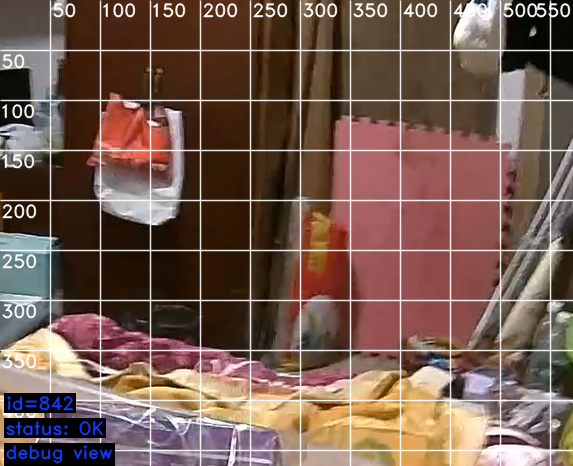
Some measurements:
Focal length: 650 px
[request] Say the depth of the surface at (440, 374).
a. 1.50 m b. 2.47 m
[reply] a. 1.50 m
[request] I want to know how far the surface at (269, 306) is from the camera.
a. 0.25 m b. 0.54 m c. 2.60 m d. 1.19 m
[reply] c. 2.60 m
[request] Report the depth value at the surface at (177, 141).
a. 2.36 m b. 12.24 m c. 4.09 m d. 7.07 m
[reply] a. 2.36 m
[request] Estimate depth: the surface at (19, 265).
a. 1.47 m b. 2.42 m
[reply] b. 2.42 m
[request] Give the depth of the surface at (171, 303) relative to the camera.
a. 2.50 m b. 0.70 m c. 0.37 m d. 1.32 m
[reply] a. 2.50 m
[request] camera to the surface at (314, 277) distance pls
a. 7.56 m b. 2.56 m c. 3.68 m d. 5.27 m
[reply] b. 2.56 m
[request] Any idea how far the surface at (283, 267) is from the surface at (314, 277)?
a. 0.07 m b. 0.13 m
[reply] b. 0.13 m
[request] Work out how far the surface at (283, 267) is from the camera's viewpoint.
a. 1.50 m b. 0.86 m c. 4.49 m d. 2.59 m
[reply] d. 2.59 m
